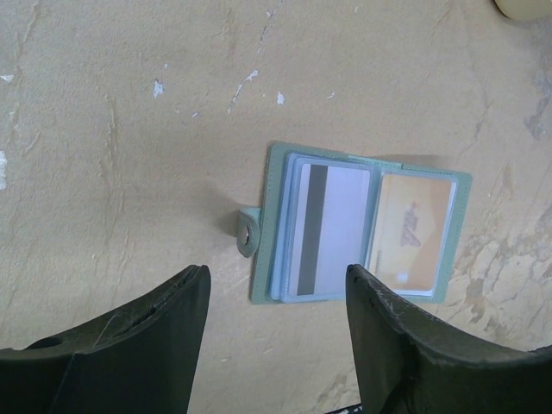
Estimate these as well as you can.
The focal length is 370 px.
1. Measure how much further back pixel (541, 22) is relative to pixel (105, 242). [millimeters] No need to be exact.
122mm
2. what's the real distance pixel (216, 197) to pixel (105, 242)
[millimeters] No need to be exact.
63mm
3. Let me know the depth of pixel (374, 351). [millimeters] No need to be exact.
95mm
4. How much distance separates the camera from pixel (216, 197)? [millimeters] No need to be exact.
220mm
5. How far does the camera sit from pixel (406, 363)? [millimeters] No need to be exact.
70mm
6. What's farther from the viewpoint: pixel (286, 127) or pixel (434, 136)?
pixel (434, 136)
